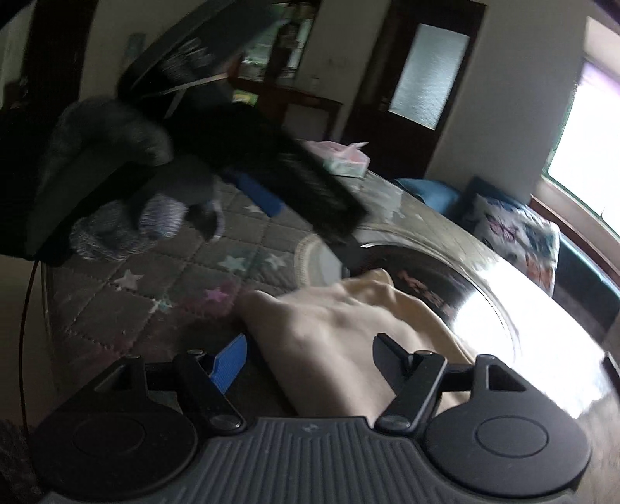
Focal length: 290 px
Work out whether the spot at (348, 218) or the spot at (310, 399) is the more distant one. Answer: spot at (310, 399)
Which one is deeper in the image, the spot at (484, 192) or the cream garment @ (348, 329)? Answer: spot at (484, 192)
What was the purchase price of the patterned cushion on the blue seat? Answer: The photo cannot reveal its price.
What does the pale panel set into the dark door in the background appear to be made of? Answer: The panel appears to be made of frosted or textured glass.
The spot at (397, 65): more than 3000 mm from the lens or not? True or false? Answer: False
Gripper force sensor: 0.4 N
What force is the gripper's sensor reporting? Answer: The gripper's force sensor is reporting 0.4 N.
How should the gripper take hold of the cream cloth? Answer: Gently pinch a raised fold.
